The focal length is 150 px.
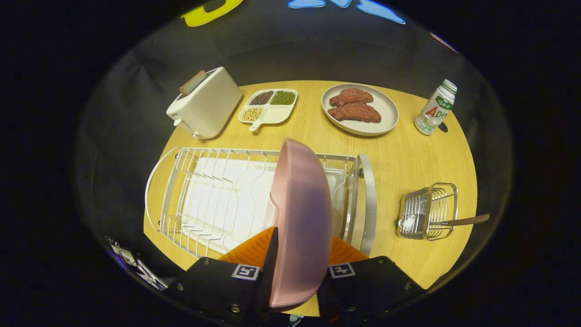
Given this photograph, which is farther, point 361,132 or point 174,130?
point 174,130

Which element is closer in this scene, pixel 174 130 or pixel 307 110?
pixel 307 110

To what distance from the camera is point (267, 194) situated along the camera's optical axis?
287 millimetres

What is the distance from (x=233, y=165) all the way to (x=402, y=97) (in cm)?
60.5

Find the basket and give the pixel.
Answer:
(429, 211)

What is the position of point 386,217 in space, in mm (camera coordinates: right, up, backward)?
(173, -103, -228)

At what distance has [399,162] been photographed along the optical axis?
0.889ft

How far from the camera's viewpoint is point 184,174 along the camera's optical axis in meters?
0.365

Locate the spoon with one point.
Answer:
(458,221)

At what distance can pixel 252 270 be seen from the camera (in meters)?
0.062

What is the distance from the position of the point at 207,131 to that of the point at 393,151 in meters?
0.486

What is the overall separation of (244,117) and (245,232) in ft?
1.143

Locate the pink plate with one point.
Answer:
(302, 213)

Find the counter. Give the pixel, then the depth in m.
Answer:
(399, 159), 0.274 m

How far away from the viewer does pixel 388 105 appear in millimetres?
327

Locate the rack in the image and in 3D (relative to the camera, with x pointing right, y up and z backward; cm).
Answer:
(218, 200), at (-17.4, -8.0, -29.8)

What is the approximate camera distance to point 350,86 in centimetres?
37.1

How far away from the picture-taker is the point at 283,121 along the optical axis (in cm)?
37.5

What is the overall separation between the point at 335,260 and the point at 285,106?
404mm

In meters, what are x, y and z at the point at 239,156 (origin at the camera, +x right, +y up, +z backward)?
(-0.136, 0.035, -0.345)

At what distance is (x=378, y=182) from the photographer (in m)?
0.262

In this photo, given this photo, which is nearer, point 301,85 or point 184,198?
point 184,198
